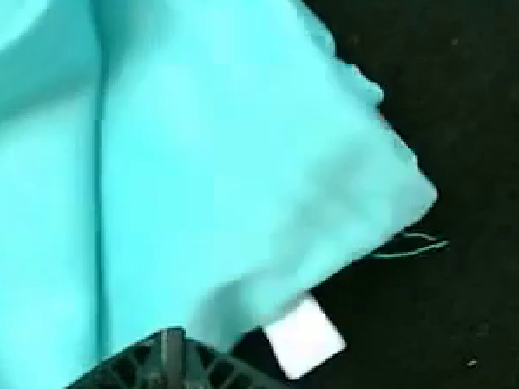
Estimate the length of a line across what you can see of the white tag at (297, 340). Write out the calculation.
Actual span ≈ 1.5 cm
Edge pixels: (274, 356), (329, 319)
Span in the image = √((329 - 274)² + (356 - 319)²) = 66 px
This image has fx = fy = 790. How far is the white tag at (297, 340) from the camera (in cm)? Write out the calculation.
Distance from the camera = focal length · actual span / span in the image = 790 · 1.5 / 66 = 18.0 cm
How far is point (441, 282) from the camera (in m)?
0.178
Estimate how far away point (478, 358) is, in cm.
18.5
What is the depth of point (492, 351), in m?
0.185
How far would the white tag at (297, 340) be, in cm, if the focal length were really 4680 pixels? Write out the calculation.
Distance from the camera = focal length · actual span / span in the image = 4680 · 1.5 / 66 = 106.4 cm
